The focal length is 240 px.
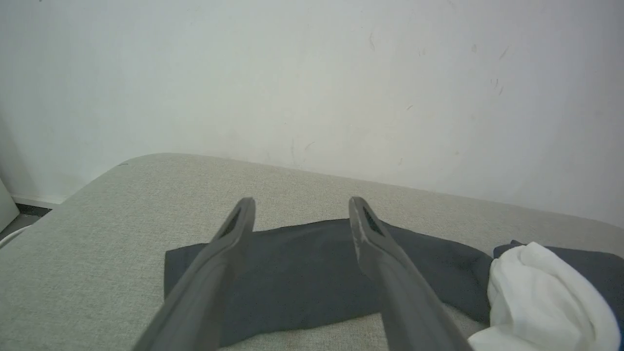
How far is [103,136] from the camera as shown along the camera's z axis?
572 mm

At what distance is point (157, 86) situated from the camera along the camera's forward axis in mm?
511

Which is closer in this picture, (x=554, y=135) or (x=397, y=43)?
(x=397, y=43)

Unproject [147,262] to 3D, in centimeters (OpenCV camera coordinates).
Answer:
(-14.9, 8.5, 22.2)

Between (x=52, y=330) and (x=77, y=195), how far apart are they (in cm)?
21.7

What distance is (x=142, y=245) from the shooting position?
23.8 cm

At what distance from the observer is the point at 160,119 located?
1.797 ft

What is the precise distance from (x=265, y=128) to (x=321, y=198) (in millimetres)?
268

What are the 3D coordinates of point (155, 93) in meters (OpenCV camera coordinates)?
(-0.333, -0.166, 0.519)

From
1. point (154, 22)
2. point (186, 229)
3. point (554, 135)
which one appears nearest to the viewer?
point (186, 229)

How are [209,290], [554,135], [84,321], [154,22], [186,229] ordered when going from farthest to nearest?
1. [554,135]
2. [154,22]
3. [186,229]
4. [84,321]
5. [209,290]

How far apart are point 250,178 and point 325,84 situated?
257 mm

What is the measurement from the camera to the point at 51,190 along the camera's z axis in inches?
26.16

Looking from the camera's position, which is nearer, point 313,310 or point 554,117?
point 313,310

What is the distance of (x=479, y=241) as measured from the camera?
1.032 feet

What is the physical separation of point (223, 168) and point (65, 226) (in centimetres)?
20.4

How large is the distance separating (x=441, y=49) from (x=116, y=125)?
72.7cm

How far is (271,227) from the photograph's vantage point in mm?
278

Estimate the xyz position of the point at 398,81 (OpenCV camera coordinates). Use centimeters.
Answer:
(18.3, -18.2, 49.3)

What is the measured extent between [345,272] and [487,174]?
22.00 inches

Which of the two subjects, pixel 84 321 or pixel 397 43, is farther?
pixel 397 43

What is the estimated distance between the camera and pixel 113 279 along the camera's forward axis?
202mm

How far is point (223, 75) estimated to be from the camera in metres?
0.497
